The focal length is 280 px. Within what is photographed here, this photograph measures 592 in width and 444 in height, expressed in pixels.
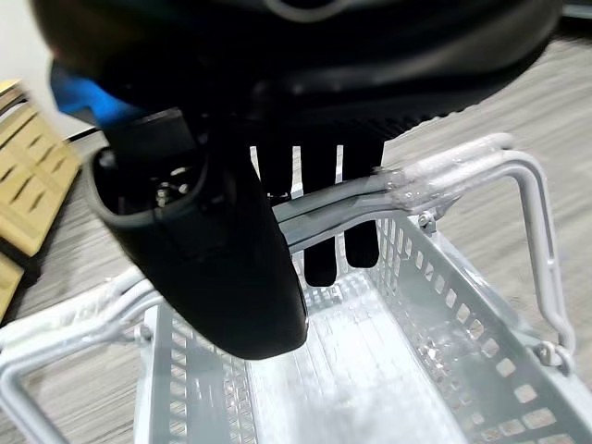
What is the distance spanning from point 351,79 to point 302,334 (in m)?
0.07

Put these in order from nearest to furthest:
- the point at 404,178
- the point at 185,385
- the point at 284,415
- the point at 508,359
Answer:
the point at 404,178, the point at 508,359, the point at 185,385, the point at 284,415

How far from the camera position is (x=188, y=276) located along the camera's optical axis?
62mm

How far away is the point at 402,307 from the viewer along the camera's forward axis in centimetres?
33.3

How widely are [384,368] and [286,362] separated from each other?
122mm

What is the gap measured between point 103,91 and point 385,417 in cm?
39.9

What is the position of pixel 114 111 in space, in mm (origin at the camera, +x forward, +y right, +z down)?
(51, -33, -22)

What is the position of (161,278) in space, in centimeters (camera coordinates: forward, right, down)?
(6.2, -3.0, 1.1)

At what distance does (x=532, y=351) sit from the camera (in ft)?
0.53

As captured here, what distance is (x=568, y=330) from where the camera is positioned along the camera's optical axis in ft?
0.45

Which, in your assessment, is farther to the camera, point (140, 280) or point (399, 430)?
point (399, 430)

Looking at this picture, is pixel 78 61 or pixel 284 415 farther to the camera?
pixel 284 415

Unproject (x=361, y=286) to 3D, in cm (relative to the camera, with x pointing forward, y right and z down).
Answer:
(42.0, 10.0, 8.3)

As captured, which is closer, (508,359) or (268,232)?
(268,232)

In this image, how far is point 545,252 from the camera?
0.436 feet

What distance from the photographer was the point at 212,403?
24.8 cm

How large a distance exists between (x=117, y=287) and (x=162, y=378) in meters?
0.12

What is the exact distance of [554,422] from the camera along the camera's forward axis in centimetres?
15.8

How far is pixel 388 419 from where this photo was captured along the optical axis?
328 millimetres

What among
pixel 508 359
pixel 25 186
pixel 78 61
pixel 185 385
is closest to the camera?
pixel 78 61

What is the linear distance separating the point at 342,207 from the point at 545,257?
0.355ft

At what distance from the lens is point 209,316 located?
71mm

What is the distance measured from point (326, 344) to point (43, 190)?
189.7 centimetres
